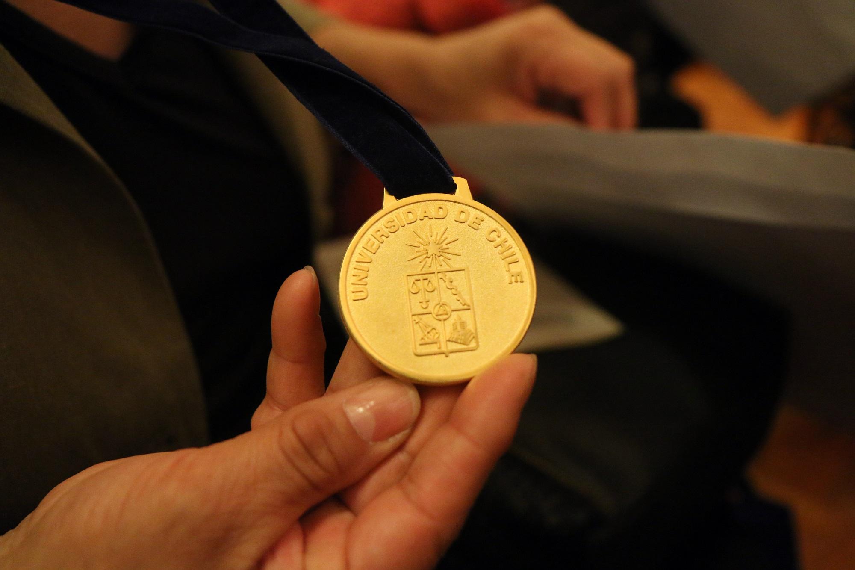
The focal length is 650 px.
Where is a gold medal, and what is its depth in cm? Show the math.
Position in the image: (436, 287)
Edge pixels: (340, 296), (533, 277)
Apparent size = √((533 − 340)² + (296 − 277)²) = 194 px
Actual size ≈ 5.0 cm
Depth = focal length × actual size / apparent size = 650 × 5.0 / 194 = 16.8 cm
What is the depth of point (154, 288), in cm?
19.4
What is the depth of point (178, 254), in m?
0.22
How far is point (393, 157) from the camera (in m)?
0.17
